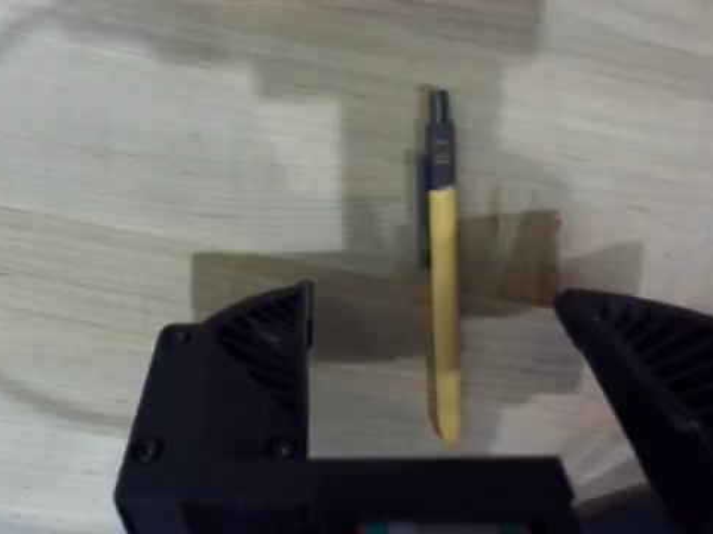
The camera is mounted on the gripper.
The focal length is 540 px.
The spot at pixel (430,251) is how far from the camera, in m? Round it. 0.21
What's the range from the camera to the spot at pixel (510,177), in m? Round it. 0.21
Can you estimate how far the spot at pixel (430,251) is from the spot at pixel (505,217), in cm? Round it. 3
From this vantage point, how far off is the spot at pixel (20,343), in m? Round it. 0.21
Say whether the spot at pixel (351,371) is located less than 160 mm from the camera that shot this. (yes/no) no
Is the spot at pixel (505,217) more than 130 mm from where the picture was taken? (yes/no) yes
